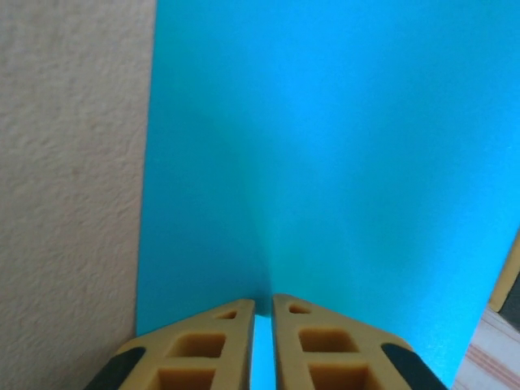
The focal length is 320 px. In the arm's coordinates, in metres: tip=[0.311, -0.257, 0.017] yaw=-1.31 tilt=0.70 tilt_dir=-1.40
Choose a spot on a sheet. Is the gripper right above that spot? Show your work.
Sheet: pixel (325, 162)
Going straight down, the gripper lands at: (259, 308)
Gap right in the image ~ 0.017 m
Gap up in the image ~ 0.043 m
Image right, in the arm's axes = (cos(yaw), sin(yaw)) = (cos(-1.31), sin(-1.31)) = (0.258, -0.966)
Image up, in the arm's axes = (-sin(yaw), cos(yaw)) = (0.966, 0.258)
Move = gap right * image right + gap up * image up = 0.017 * (0.258, -0.966) + 0.043 * (0.966, 0.258) = (0.046, -0.005) m
New position = tip + move = (0.311, -0.257) + (0.046, -0.005) = (0.357, -0.262) m
Length of the move = sqrt(0.046**2 + (-0.005)**2) = 0.046 m
Lined up (within 0.02 m)? 0.046 >= 0.02, so no
